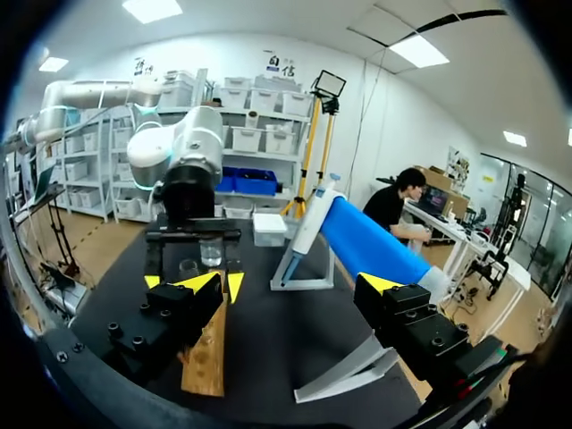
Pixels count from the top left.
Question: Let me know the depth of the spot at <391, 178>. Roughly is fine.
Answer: about 7 ft

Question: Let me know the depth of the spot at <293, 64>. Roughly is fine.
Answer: about 6 ft

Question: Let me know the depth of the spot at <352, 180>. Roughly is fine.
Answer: about 9 ft

